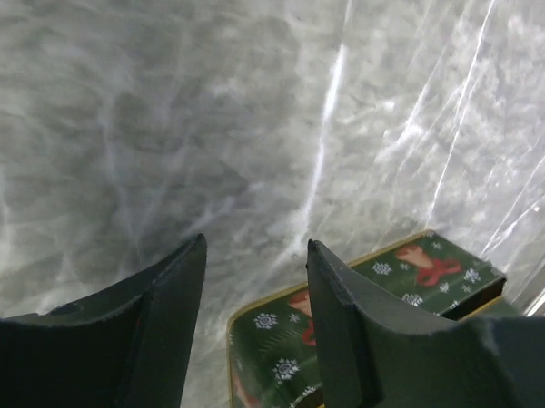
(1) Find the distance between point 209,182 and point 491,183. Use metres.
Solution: 0.237 m
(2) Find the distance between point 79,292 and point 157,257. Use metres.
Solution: 0.031 m
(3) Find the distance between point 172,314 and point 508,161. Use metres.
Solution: 0.279 m
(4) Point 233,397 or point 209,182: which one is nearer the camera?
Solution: Point 209,182
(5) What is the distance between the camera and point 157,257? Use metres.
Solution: 0.144 m
